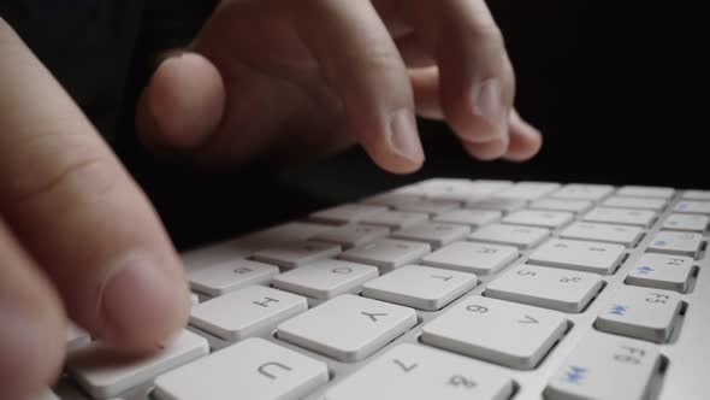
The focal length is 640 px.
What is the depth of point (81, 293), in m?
0.067
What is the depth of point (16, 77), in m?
0.074
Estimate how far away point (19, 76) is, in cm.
7.5
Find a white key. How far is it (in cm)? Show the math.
Location: (496, 331)
Endpoints: (424, 328), (562, 334)
Span in the image = √((562 - 424)² + (334 - 328)²) = 138 px
True span ≈ 1.6 cm
Depth = focal length · true span / span in the image = 640 · 1.6 / 138 = 7.4 cm
